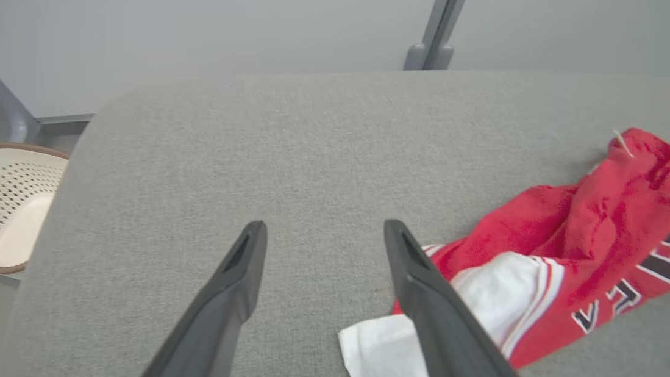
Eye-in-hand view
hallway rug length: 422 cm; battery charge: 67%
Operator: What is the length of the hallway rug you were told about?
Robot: The hallway rug is 422 cm long.
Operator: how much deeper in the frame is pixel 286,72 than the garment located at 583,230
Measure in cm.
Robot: 50.9 centimetres
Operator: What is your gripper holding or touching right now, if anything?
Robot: Your question has a simple answer: my gripper is open with nothing held between its fingers, though one finger overlaps the fabric in view and may be touching it.
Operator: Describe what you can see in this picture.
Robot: Two dark gripper fingers reach over a grey surface with a crumpled red and white garment with lettering on the right, and part of a pale basket at the left edge.
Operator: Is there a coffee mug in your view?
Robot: No, there is no coffee mug in view.
